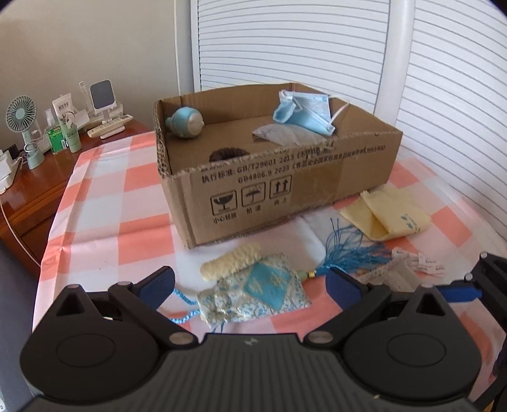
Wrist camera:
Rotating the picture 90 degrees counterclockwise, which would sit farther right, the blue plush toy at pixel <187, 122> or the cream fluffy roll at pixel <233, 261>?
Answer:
the cream fluffy roll
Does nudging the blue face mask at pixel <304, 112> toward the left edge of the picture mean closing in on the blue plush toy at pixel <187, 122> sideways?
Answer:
yes
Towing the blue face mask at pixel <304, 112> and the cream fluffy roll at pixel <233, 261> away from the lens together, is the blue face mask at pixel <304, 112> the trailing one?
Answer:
no
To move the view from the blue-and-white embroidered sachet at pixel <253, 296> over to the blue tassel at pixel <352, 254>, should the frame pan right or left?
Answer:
right
